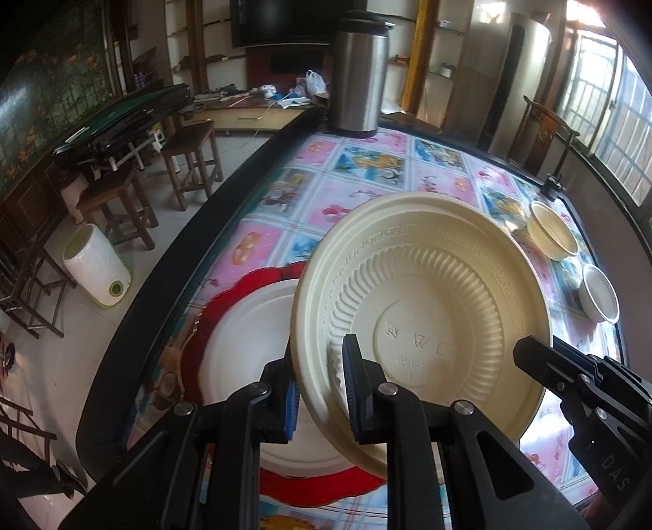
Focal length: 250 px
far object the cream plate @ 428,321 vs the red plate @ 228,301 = the red plate
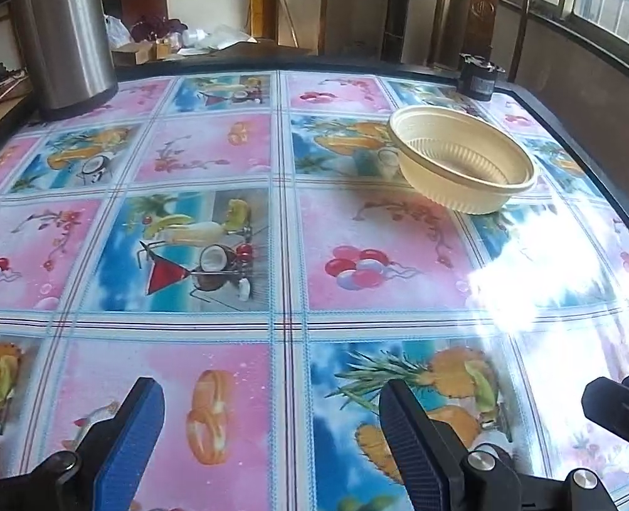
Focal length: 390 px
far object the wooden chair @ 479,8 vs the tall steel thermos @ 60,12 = the wooden chair
